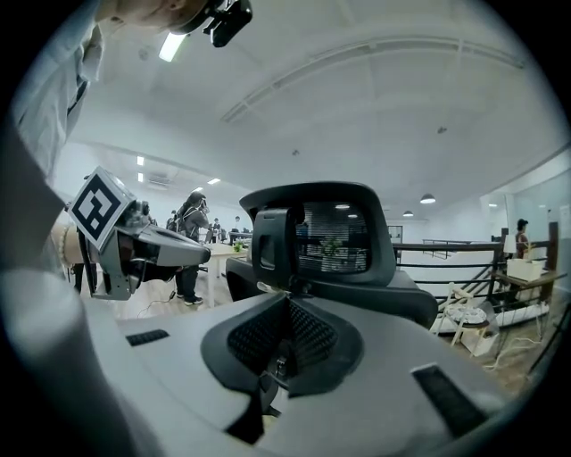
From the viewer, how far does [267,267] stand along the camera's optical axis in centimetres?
19.6

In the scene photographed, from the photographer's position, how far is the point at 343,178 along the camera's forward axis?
404.9cm

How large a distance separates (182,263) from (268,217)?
5.16 inches

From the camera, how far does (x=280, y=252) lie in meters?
0.18

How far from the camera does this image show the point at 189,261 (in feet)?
0.46

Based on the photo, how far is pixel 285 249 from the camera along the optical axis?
7.19 inches

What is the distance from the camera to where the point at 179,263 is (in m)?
0.13

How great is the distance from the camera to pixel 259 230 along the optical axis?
202 millimetres

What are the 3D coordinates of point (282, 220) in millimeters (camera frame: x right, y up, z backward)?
(-6, 9, -187)

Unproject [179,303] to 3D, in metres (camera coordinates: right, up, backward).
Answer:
(-1.485, -1.080, -1.413)

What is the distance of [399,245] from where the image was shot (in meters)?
1.23

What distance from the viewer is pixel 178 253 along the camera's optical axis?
130 mm

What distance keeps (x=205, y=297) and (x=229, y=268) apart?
2.06m

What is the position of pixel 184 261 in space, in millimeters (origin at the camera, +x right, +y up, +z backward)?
(-122, -43, -134)
